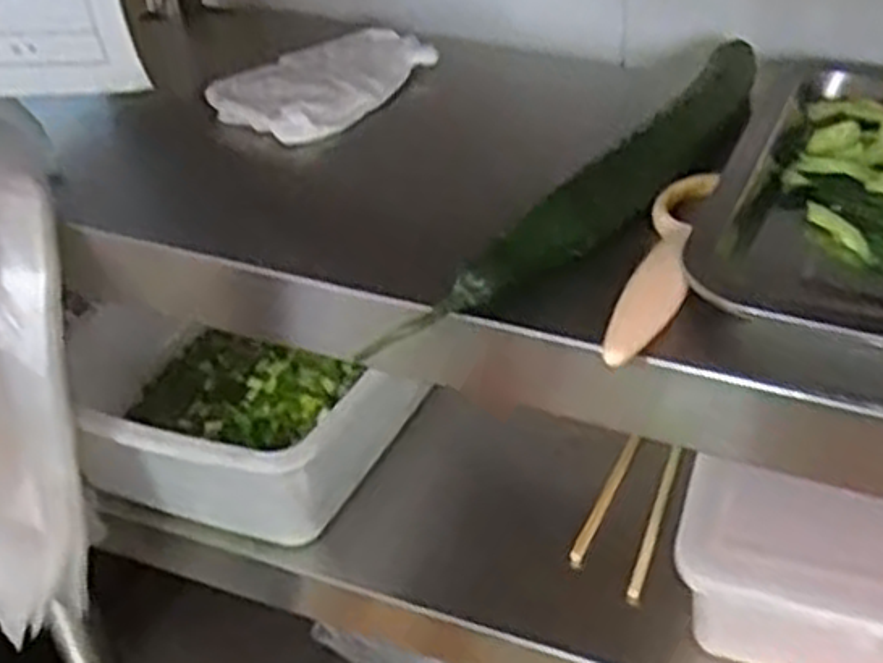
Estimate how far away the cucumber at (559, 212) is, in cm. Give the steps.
Opposite edges: (367, 358), (743, 40)
Real size ≈ 24.3 cm
Apparent size = sqrt((743 - 367)^2 + (358 - 40)^2) = 492 px
Focal length ≈ 1100 px
Depth = focal length * real size / apparent size = 1100 * 24.3 / 492 = 54.3 cm
